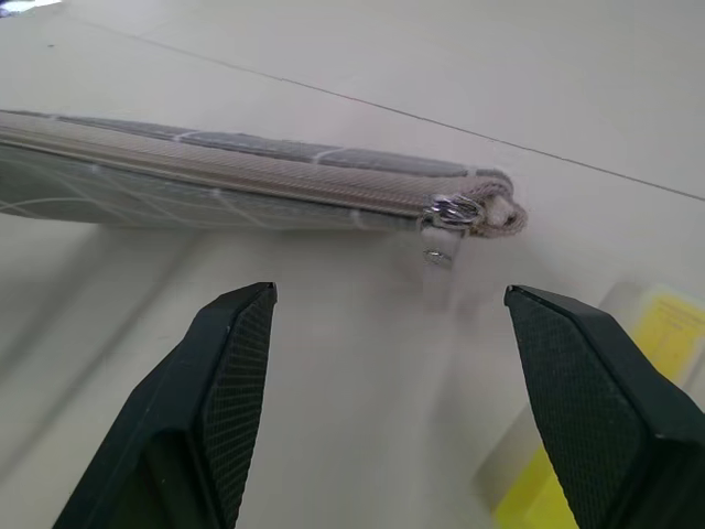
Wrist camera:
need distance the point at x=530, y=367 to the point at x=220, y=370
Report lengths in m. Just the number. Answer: 0.063
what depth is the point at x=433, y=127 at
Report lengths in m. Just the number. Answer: 0.258
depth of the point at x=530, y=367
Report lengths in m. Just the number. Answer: 0.091
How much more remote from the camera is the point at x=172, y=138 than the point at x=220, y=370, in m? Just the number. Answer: 0.058
